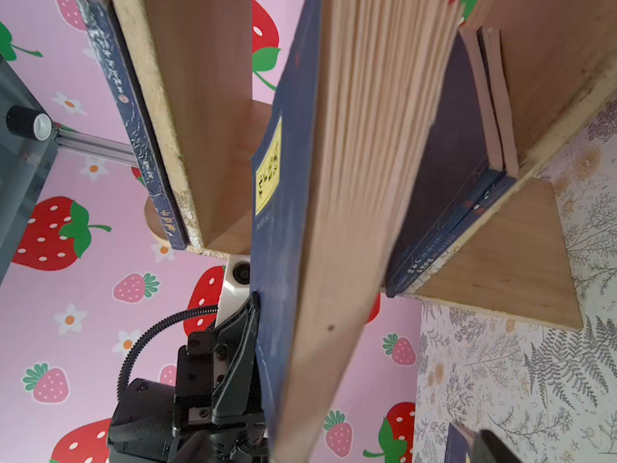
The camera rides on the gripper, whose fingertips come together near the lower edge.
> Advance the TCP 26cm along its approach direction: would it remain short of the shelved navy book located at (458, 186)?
no
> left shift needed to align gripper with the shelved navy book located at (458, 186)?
no
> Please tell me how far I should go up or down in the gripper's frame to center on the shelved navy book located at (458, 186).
up 2.2cm
